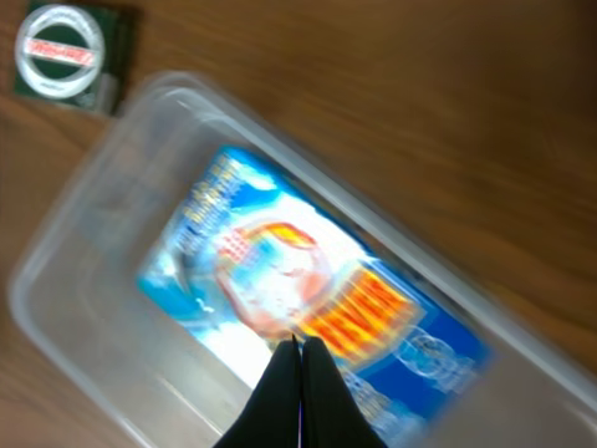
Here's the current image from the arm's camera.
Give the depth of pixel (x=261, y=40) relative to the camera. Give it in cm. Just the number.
24.8
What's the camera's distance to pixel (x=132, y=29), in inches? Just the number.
10.3
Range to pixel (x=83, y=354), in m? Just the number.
0.277
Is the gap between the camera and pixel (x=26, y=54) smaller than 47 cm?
Yes.
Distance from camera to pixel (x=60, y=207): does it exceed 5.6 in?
Yes.
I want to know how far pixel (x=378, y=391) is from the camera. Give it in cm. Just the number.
20.8
